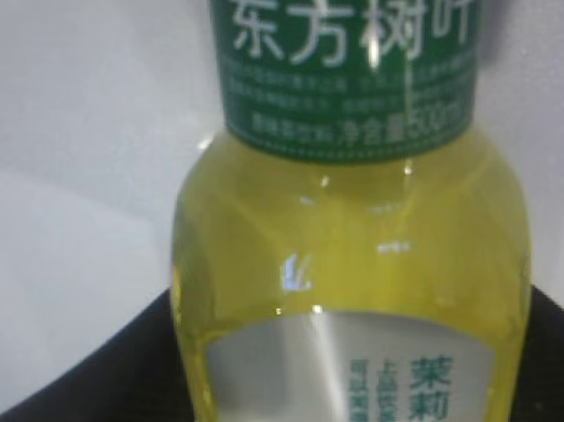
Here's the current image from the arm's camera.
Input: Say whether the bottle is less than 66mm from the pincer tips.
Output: Yes.
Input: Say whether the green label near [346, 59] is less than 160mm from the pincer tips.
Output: Yes.
